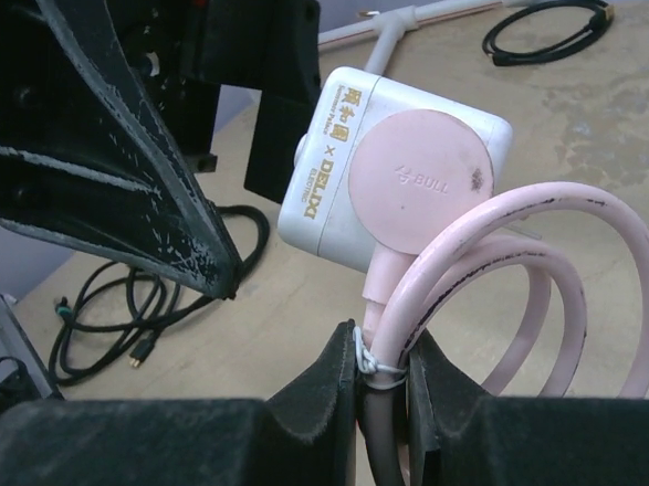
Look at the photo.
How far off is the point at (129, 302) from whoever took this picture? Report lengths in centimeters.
It's roughly 52.1 centimeters from the lens.
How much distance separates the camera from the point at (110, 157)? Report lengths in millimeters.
Maybe 147 millimeters.
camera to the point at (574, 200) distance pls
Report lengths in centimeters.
The camera is 11.1 centimeters from the point at (574, 200).
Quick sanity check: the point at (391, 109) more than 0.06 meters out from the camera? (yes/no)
Yes
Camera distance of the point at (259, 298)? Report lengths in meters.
About 0.454 meters from the camera.
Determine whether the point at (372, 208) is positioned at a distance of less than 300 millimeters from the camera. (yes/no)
Yes
